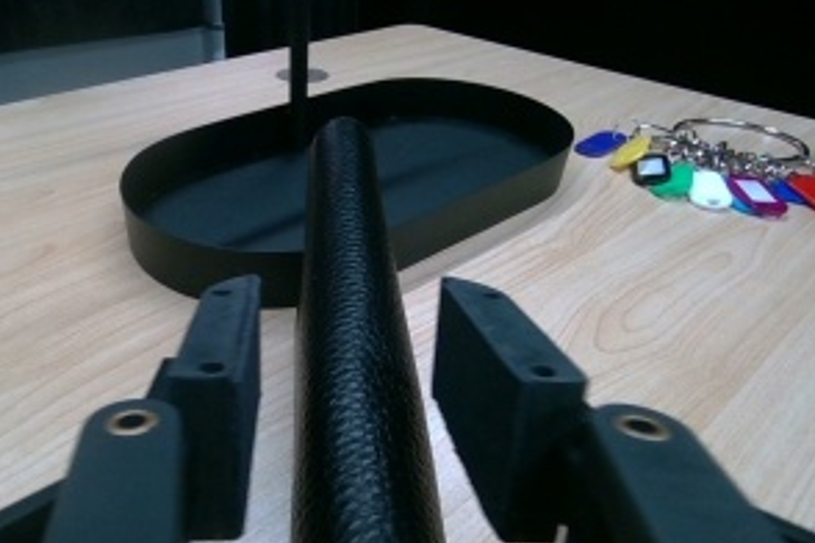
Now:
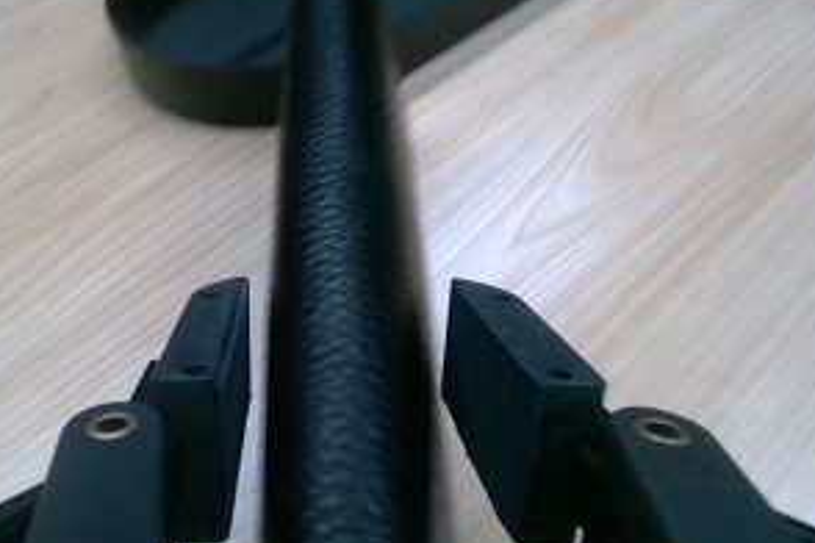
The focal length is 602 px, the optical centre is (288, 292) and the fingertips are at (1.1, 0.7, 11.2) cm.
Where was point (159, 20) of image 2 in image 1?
[161, 202]
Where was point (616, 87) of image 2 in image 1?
[569, 309]
